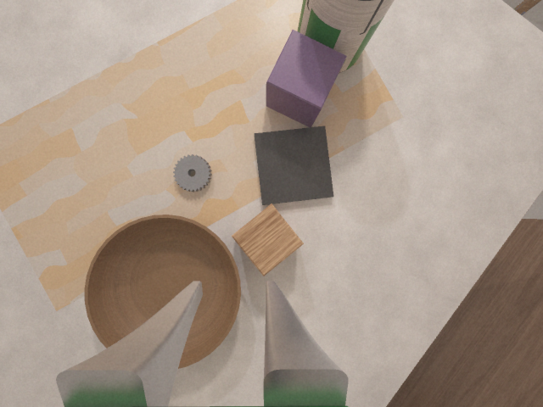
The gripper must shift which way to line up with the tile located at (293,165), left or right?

Pretty sure it's right.

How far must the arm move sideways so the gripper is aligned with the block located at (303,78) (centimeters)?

It comes to 5.1 centimeters to the right.

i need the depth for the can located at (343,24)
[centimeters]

Roughly 21.4 centimeters.

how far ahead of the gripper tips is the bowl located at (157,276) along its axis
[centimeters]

11.3 centimeters forward.

